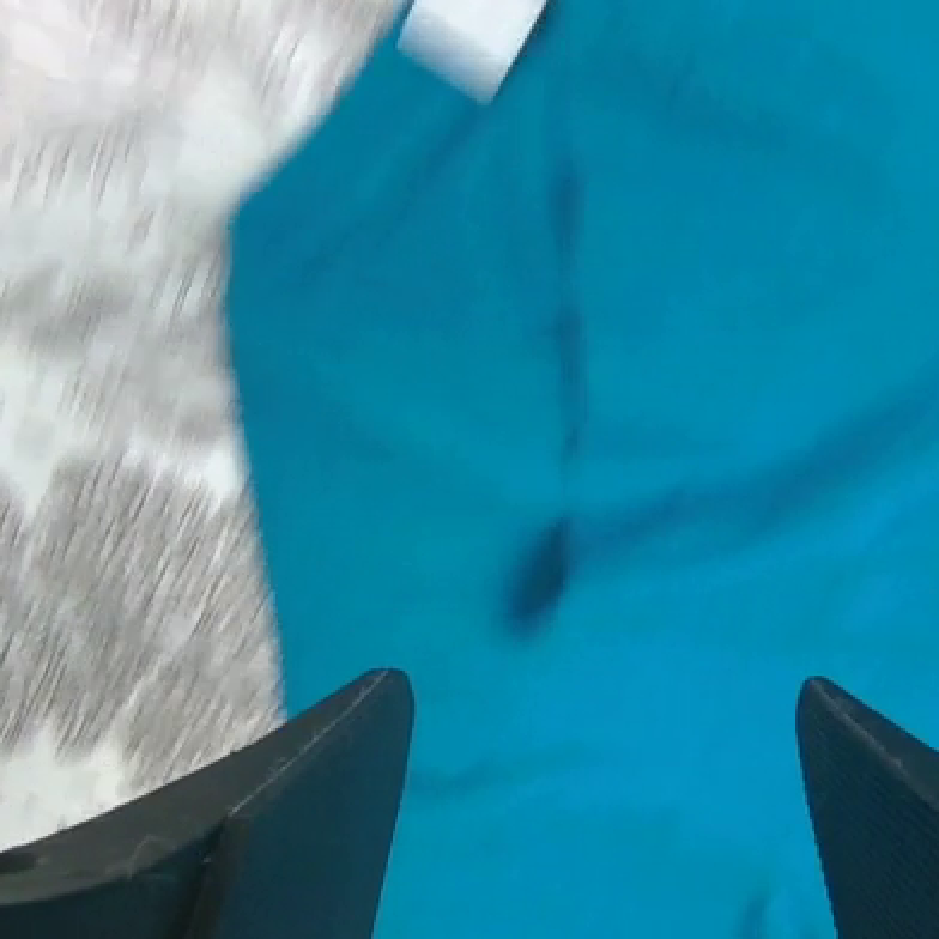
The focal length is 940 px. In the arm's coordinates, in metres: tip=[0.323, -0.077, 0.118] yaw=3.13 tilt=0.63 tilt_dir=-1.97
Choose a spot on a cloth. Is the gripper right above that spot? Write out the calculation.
Cloth: at (918, 353)
Going straight down, the gripper lands at: (499, 544)
Error right in the picture ≈ 0.111 m
Error up in the picture ≈ 0.046 m
Picture right, in the arm's axes = (cos(yaw), sin(yaw)) = (cos(3.13), sin(3.13)) = (-1.000, 0.012)
Picture up, in the arm's axes = (-sin(yaw), cos(yaw)) = (-0.012, -1.000)
Move = error right × picture right + error up × picture up = 0.111 × (-1.000, 0.012) + 0.046 × (-0.012, -1.000) = (-0.112, -0.045) m
New position = tip + move = (0.323, -0.077) + (-0.112, -0.045) = (0.211, -0.122) m
Length of the move = √((-0.112)² + (-0.045)²) = 0.121 m
Lined up (within 0.02 m)? 0.121 ≥ 0.02, so no
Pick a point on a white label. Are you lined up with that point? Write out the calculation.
White label: at (470, 41)
Going straight down, the gripper lands at: (499, 544)
Error right in the picture ≈ -0.002 m
Error up in the picture ≈ 0.114 m
Picture right, in the arm's axes = (cos(yaw), sin(yaw)) = (cos(3.13), sin(3.13)) = (-1.000, 0.012)
Picture up, in the arm's axes = (-sin(yaw), cos(yaw)) = (-0.012, -1.000)
Move = error right × picture right + error up × picture up = -0.002 × (-1.000, 0.012) + 0.114 × (-0.012, -1.000) = (0.001, -0.114) m
New position = tip + move = (0.323, -0.077) + (0.001, -0.114) = (0.324, -0.191) m
Length of the move = √(0.001² + (-0.114)²) = 0.114 m
Lined up (within 0.02 m)? 0.114 ≥ 0.02, so no
